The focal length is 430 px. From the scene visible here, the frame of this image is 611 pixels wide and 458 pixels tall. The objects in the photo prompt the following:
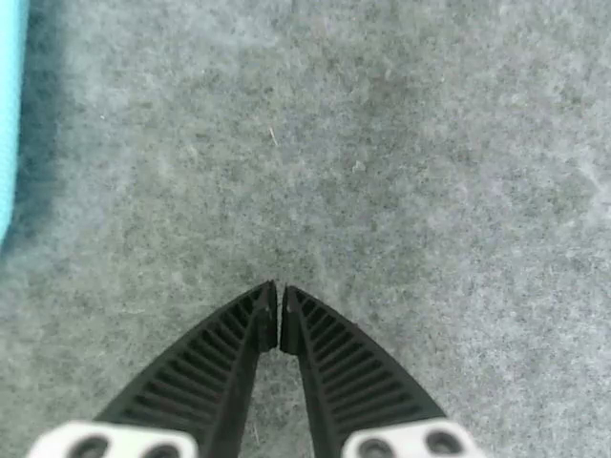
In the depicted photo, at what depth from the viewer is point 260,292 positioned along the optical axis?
12.0 cm

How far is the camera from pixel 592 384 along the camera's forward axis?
153 millimetres

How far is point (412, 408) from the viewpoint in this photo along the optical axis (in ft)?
0.27

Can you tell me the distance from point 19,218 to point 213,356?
0.07 metres

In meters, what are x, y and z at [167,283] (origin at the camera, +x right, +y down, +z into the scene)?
(-0.042, 0.016, 0.124)

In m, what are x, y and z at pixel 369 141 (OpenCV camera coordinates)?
(0.018, -0.028, 0.139)

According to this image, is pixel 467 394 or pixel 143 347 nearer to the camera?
pixel 143 347

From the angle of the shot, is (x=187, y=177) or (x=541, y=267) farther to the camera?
(x=541, y=267)

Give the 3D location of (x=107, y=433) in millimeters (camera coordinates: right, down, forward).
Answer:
(-34, 33, 70)

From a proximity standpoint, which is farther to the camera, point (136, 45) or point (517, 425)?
point (517, 425)

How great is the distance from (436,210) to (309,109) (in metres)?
0.05

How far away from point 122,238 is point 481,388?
12.3 cm

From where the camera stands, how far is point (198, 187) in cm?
12.5

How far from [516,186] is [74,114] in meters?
0.14

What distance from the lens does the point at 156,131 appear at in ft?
0.41

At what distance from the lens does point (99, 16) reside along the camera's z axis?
0.404ft

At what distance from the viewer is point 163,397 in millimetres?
85

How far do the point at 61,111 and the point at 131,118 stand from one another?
1.8cm

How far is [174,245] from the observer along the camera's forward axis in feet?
0.41

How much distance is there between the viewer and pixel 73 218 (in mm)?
119

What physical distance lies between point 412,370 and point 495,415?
3.4cm
